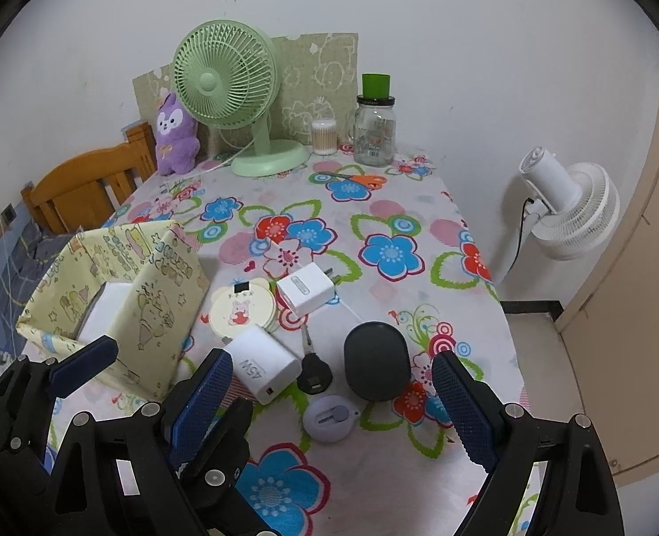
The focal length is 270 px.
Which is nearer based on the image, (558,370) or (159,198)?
(159,198)

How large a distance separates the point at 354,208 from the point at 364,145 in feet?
0.560

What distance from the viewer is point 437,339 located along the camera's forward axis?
244mm

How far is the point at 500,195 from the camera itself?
670mm

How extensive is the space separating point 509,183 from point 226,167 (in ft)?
2.479

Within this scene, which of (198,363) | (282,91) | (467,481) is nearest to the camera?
(467,481)

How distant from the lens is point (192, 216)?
421 millimetres

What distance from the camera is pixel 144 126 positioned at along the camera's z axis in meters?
0.546

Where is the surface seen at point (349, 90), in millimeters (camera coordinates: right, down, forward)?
(43, -406, 531)

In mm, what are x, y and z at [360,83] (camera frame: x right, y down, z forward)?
(69, -419, 517)

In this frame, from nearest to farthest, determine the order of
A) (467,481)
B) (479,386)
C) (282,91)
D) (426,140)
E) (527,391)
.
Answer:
(479,386)
(467,481)
(282,91)
(426,140)
(527,391)

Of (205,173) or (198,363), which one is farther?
(205,173)

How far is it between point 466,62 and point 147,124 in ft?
2.702

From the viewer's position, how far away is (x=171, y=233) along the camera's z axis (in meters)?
0.227

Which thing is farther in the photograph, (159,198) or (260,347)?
(159,198)

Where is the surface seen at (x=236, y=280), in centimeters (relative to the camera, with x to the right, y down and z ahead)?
(-11.0, 1.4, 31.1)

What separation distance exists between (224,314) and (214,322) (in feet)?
0.046

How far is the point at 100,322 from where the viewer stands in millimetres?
258

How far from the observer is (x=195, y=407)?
73mm

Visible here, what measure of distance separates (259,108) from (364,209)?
25.2 centimetres

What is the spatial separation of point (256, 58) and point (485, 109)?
534mm

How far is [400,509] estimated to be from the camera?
13.8 cm

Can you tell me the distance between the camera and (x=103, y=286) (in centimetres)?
29.6
